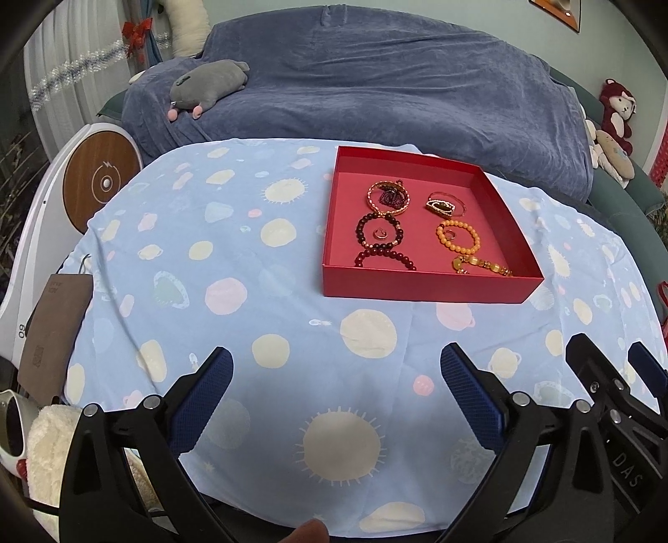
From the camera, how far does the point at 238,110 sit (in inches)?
32.01

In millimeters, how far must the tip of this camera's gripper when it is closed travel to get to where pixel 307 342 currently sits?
102

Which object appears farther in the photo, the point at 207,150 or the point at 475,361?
the point at 207,150

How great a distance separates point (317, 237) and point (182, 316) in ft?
0.59

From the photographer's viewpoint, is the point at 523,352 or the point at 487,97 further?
the point at 487,97

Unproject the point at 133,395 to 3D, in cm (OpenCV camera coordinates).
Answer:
(-19.3, 11.9, 16.8)

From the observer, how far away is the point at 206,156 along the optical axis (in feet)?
1.51

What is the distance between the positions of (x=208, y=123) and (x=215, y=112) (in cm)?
5.7

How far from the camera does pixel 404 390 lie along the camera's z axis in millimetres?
198

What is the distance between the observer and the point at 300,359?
215 mm

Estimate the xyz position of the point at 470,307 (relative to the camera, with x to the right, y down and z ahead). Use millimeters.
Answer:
(147, 39, 249)

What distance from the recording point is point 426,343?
22.5cm

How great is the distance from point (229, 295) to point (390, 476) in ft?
0.75

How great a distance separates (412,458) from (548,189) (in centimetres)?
119.8

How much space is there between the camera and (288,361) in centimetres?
21.3

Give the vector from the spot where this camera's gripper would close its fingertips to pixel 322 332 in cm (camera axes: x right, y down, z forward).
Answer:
(-1.1, 2.1, 10.1)

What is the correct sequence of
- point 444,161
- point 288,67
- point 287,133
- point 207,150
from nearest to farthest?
point 444,161 → point 207,150 → point 287,133 → point 288,67

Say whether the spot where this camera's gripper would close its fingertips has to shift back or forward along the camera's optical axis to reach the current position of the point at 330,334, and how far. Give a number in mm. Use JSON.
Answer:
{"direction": "forward", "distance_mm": 100}

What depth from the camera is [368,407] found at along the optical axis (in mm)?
189

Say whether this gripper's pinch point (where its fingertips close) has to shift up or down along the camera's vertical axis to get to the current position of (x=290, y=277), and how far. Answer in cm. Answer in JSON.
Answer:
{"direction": "up", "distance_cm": 2.9}

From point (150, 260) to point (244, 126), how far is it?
765 mm

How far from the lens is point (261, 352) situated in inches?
8.54

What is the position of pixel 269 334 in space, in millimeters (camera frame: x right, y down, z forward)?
(-61, 59, 228)

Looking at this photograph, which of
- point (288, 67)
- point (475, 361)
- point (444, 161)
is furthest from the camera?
point (288, 67)

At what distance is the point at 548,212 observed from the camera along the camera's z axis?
37.4 cm

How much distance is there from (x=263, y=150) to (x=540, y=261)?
0.53 m

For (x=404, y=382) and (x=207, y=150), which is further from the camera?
(x=207, y=150)
